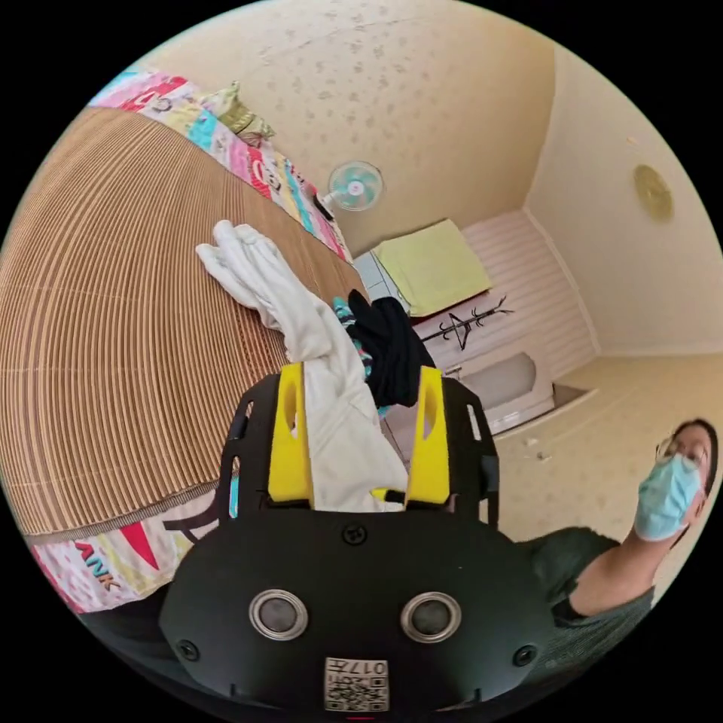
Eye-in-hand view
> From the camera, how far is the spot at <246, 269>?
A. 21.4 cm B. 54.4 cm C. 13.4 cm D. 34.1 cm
D. 34.1 cm
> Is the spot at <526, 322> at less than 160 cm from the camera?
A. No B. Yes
A. No
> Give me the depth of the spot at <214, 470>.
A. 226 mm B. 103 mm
A. 226 mm
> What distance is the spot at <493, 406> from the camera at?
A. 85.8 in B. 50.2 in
A. 85.8 in
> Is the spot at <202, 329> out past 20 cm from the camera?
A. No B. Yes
B. Yes
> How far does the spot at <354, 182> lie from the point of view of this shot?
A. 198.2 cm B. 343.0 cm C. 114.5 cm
C. 114.5 cm
